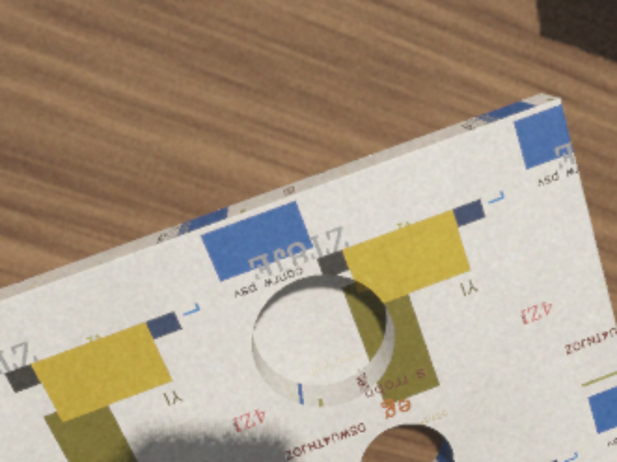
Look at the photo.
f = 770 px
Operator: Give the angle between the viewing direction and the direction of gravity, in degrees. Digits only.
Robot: 15
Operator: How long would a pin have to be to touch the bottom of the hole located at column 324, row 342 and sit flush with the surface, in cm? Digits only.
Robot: 1.0
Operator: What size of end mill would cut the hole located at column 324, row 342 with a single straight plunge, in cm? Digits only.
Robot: 2.9
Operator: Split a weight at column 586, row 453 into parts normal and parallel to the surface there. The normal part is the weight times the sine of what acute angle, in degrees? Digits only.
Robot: 90
